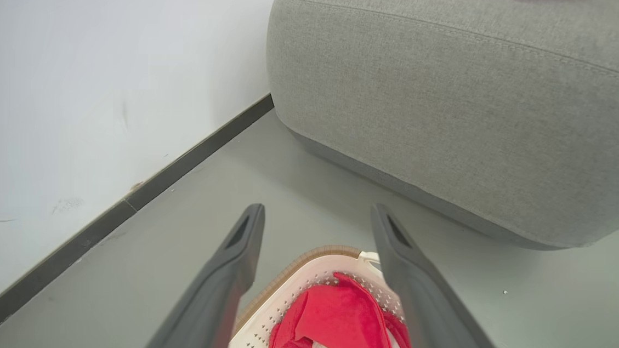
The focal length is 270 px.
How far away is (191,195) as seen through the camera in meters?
0.620

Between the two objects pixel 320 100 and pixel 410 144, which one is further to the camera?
pixel 320 100

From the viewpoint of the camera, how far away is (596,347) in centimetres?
34.0

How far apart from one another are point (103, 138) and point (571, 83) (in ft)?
2.241

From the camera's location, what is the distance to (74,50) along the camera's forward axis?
421 mm

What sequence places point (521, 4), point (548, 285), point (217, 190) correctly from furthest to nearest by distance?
point (217, 190) > point (548, 285) > point (521, 4)

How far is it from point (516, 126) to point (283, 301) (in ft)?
1.109

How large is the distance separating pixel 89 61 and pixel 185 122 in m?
0.202

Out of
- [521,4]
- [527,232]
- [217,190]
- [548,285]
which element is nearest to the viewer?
[521,4]

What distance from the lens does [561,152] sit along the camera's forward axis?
0.842 ft

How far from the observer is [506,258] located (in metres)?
0.445

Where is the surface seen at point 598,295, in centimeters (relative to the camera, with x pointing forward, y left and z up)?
(38.6, -49.2, -20.5)

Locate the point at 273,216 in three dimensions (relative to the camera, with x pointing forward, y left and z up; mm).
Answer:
(557, 76, -90)

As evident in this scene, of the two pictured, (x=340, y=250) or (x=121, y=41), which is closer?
(x=340, y=250)

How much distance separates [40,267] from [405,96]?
2.319 ft

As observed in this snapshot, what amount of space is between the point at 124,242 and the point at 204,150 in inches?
10.63

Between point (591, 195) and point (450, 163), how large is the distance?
0.152 metres

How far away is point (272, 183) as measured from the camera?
24.36 inches

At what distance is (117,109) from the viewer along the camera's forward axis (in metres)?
0.500

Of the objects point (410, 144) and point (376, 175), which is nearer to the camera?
point (410, 144)

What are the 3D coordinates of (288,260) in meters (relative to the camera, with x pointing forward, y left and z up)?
(0.487, 0.039, -0.161)

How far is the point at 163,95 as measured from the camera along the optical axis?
1.816 ft

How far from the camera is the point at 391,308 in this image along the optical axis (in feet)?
1.095
